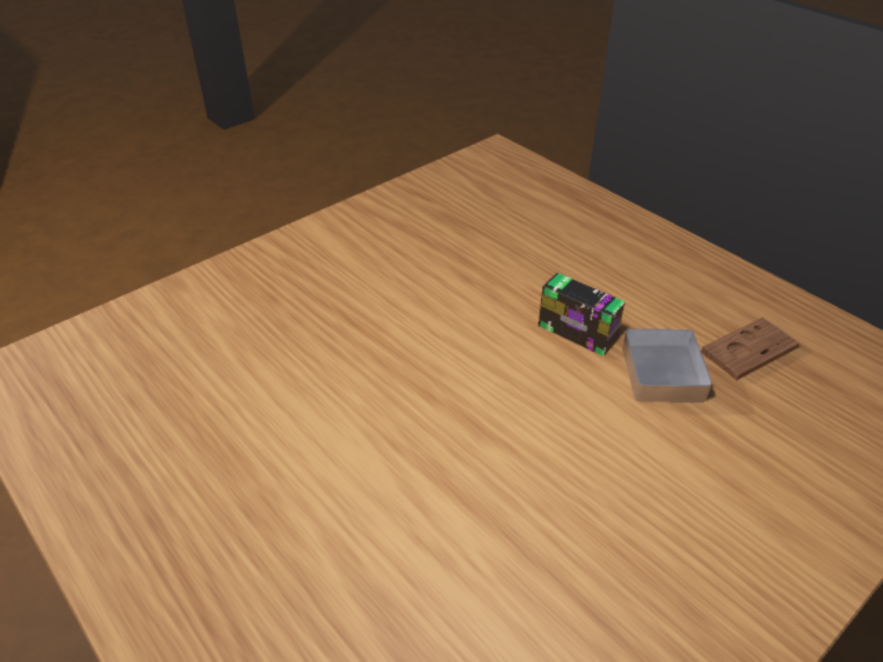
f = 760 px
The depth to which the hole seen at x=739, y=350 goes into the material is 6 mm.
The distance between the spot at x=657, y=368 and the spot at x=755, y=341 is 149 mm.
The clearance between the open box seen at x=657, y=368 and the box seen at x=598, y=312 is 11 mm.
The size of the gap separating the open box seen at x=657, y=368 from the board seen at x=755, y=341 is 14 mm.
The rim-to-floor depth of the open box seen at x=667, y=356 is 28 mm.
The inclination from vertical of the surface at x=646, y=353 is 90 deg.
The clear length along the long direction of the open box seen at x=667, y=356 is 103 mm.
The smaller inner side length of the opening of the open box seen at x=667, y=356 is 88 mm.
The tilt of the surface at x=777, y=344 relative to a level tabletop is 1 deg.
